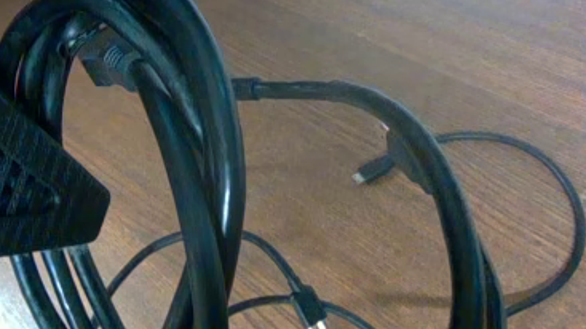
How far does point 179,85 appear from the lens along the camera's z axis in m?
0.096

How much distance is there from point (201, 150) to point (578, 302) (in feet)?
1.124

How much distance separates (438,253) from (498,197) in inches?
2.46

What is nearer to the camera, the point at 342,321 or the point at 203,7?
the point at 342,321

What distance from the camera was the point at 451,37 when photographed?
1.620 feet

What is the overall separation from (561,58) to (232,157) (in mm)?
439

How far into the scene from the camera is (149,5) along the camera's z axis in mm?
95

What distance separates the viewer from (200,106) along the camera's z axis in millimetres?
94

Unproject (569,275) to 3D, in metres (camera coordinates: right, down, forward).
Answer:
(0.181, 0.075, 0.366)

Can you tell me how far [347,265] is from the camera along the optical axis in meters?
0.396

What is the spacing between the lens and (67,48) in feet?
0.351

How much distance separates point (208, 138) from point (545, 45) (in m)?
0.446

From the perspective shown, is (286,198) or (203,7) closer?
(286,198)

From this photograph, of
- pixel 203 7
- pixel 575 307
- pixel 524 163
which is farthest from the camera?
pixel 203 7

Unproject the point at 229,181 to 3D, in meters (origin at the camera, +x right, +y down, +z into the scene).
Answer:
(-0.011, 0.003, 0.091)

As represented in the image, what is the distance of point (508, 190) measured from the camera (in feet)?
1.332

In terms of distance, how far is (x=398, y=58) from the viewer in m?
0.492

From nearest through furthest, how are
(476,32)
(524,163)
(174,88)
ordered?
1. (174,88)
2. (524,163)
3. (476,32)

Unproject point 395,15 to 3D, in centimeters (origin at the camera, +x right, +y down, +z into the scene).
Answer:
(9.4, -14.0, 52.0)

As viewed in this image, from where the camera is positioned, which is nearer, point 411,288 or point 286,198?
point 411,288

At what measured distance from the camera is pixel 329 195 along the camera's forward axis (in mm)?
430

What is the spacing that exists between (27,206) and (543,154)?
389 millimetres

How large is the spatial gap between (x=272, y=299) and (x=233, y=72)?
0.785ft
